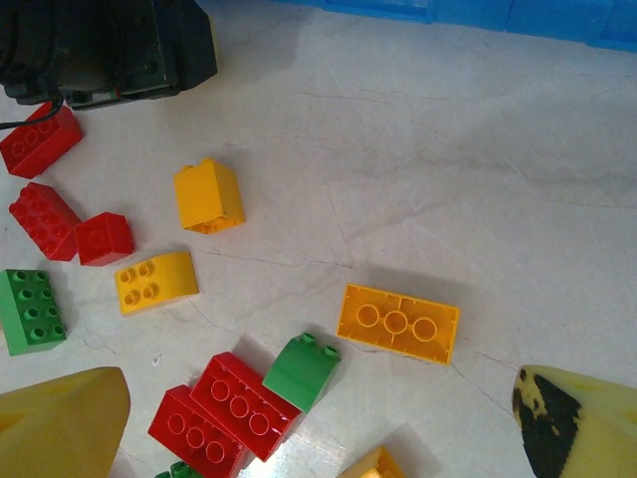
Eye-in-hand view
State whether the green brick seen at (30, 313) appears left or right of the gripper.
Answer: left
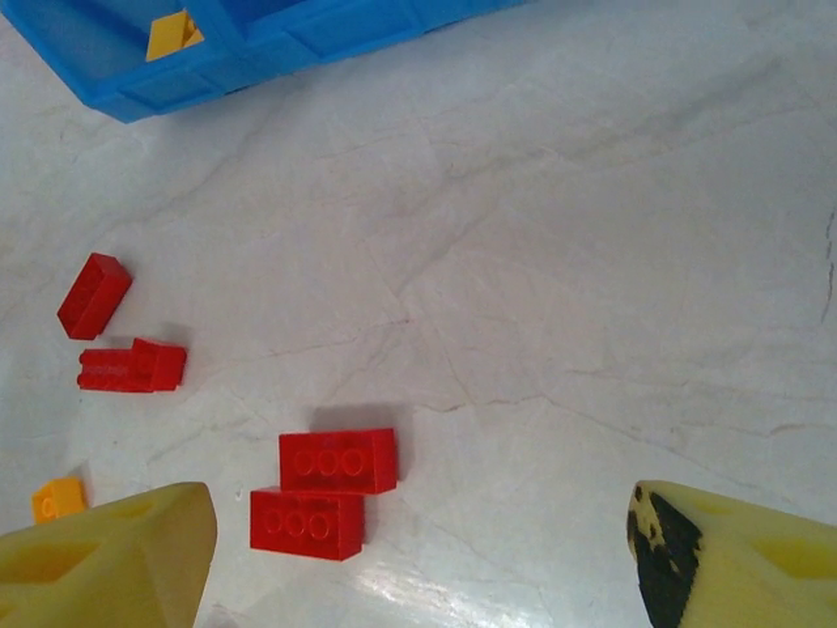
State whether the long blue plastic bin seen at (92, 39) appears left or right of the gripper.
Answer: left
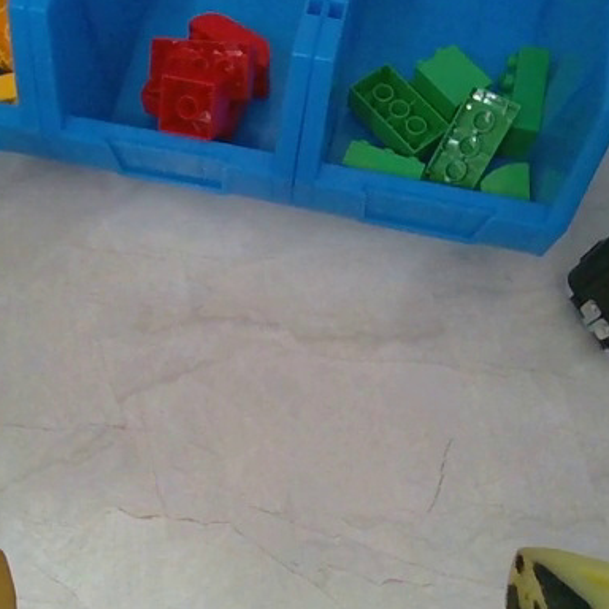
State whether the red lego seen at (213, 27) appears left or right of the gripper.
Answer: left
